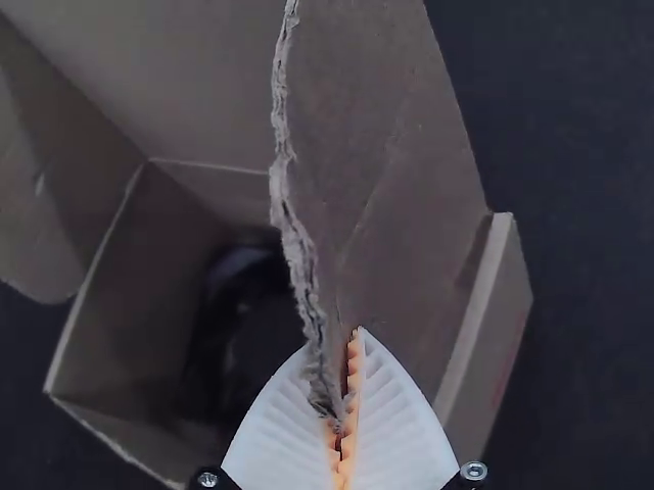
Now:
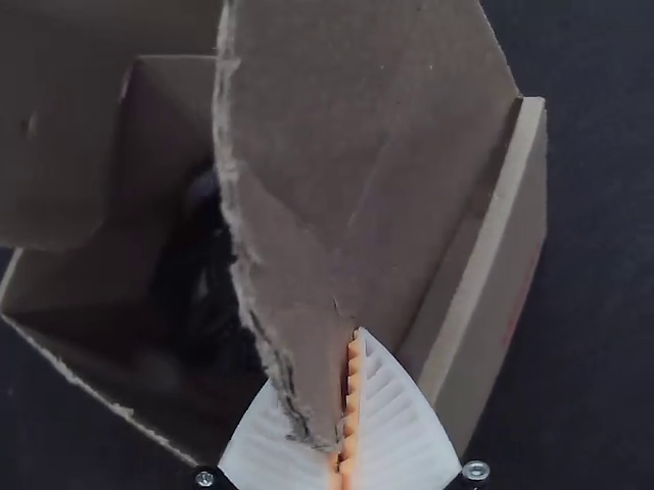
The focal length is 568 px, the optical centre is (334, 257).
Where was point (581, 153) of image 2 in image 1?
[560, 235]
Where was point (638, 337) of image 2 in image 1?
[607, 409]
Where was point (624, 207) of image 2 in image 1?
[599, 287]
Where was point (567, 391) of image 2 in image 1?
[541, 459]
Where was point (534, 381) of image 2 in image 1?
[512, 451]
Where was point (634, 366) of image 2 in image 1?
[602, 435]
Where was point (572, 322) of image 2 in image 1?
[547, 398]
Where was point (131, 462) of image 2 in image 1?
out of view
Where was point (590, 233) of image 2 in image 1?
[565, 314]
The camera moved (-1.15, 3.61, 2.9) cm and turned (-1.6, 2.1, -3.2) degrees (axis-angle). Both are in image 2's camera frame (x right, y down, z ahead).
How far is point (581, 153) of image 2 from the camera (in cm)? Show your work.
In image 1: (560, 235)
Lens distortion: too large to triangulate
Depth ≈ 23.6 cm
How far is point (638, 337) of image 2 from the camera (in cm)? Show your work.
In image 1: (607, 409)
Lens distortion: too large to triangulate
Depth ≈ 19.3 cm
